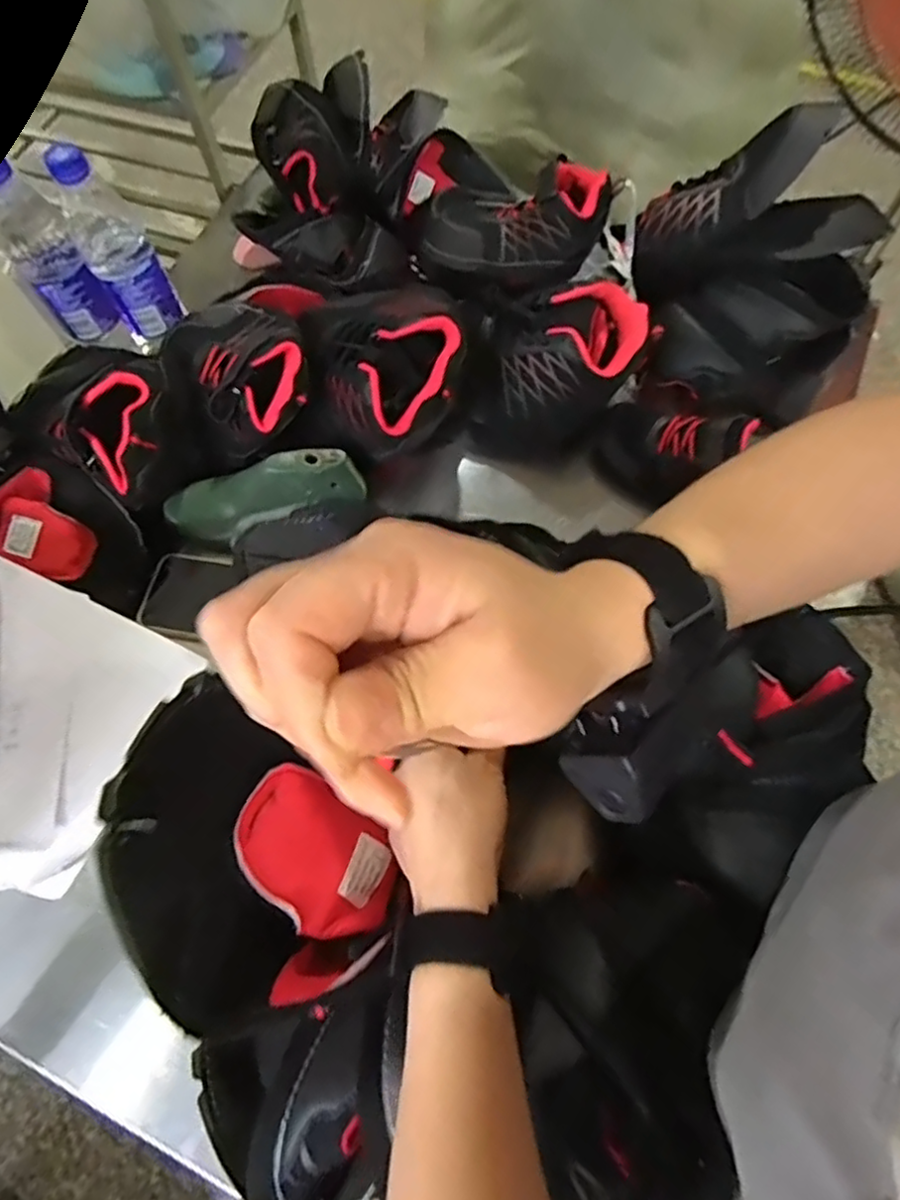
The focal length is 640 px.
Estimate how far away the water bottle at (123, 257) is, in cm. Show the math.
Opposite edges: (57, 142), (160, 340)
Physical size ≈ 21.3 cm
Apparent size = sqrt((160 - 57)^2 + (340 - 142)^2) = 223 px
Depth = focal length * physical size / apparent size = 640 * 21.3 / 223 = 61.1 cm
